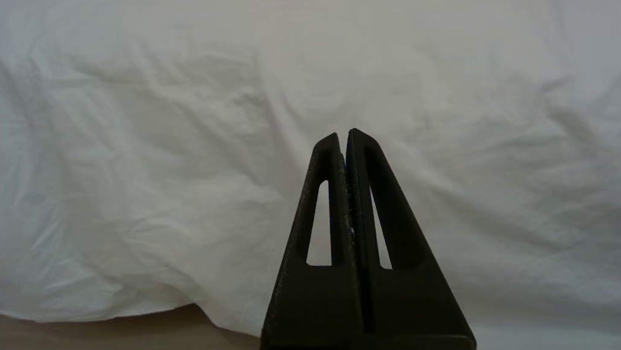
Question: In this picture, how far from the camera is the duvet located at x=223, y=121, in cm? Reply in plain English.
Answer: The z-distance from the camera to the duvet located at x=223, y=121 is 44.3 cm.

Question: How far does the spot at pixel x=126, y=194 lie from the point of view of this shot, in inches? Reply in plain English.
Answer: The spot at pixel x=126, y=194 is at a depth of 18.6 in.

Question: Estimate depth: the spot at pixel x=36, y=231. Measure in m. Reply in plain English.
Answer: Measured from the camera, the spot at pixel x=36, y=231 is 0.522 m away.

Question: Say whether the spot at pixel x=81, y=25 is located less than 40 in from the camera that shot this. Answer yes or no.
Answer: Yes

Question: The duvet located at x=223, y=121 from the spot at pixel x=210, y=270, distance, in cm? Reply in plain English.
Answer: The distance from the duvet located at x=223, y=121 to the spot at pixel x=210, y=270 is 18.1 cm.

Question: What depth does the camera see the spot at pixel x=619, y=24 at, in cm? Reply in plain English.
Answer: The spot at pixel x=619, y=24 has a depth from the camera of 41.7 cm.

